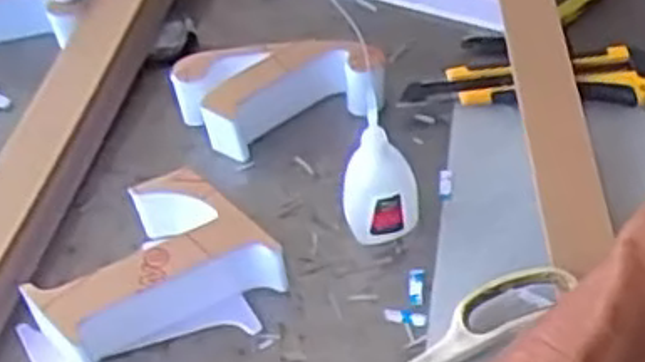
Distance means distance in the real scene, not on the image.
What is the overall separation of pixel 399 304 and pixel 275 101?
6.74 inches

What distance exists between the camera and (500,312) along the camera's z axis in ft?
1.87

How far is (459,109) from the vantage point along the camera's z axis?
673mm

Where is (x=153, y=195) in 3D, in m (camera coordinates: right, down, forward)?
(-0.100, 0.008, 0.609)

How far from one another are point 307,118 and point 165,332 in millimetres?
193

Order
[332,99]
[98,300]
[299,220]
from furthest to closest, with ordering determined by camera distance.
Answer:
[332,99] → [299,220] → [98,300]

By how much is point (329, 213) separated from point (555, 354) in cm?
35.5

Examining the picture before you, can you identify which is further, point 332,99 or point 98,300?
point 332,99

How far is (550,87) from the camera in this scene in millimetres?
676

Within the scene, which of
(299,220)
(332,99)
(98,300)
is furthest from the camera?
(332,99)

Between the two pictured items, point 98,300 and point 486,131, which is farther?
point 486,131

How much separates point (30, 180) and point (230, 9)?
0.721 ft

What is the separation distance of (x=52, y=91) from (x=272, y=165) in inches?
6.32

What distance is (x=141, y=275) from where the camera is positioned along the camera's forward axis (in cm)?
56.6

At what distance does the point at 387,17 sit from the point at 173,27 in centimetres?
15.9

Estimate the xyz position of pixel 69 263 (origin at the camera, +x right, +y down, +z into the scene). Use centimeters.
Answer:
(-15.4, 5.1, 63.0)

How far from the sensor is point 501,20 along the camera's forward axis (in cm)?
73.9

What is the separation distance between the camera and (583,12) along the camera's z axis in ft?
2.41

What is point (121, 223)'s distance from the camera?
652 mm

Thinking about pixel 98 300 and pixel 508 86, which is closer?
pixel 98 300

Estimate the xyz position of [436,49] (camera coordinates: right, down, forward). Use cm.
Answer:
(8.2, -9.5, 73.1)

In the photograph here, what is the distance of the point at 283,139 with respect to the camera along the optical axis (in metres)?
0.70

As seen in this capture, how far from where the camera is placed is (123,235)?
0.64 meters
